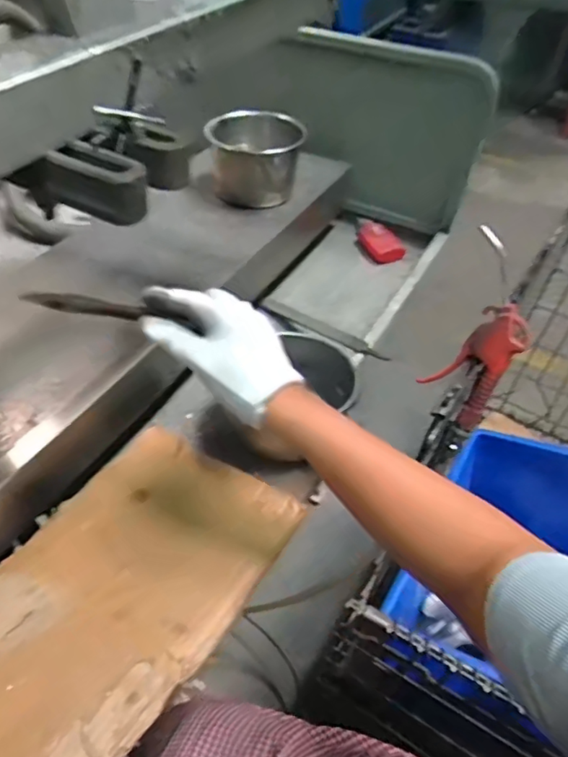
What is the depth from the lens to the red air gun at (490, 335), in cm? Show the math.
Opposite edges: (487, 226), (464, 432)
True span across the line of sight ≈ 23.1 cm
Span in pixels = √((487 − 464)² + (432 − 226)²) = 207 px
Focal length ≈ 560 px
Distance = focal length × true span ÷ span in pixels = 560 × 23.1 ÷ 207 = 62.5 cm
